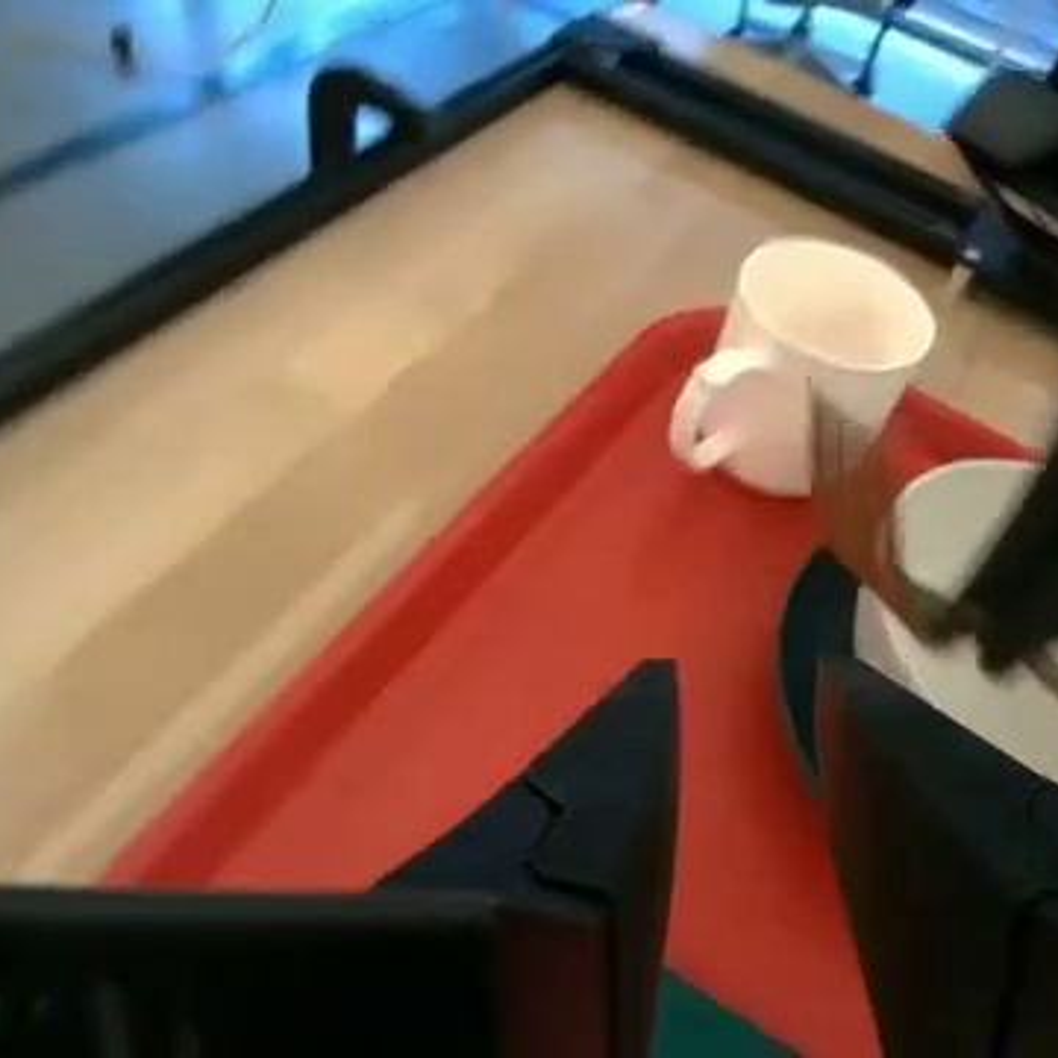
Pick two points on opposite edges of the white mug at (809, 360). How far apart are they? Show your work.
Actual span: about 11.7 cm
Endpoints: (750, 485), (861, 254)
Span in pixels = sqrt((861 - 750)^2 + (485 - 254)^2) = 256 px
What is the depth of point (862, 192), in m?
0.638
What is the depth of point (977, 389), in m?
0.551
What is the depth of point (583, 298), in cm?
52.8
